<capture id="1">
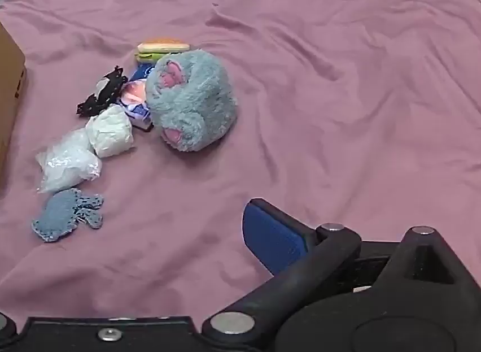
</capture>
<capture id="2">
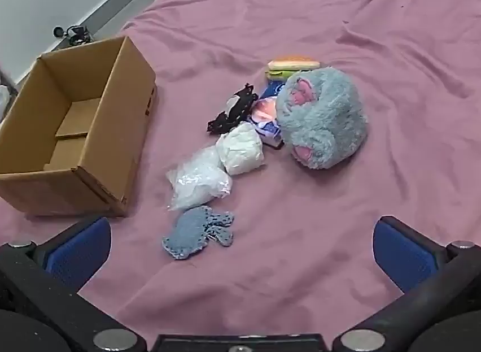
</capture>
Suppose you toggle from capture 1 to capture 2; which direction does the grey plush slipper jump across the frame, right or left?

right

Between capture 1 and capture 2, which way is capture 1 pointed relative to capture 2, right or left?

right

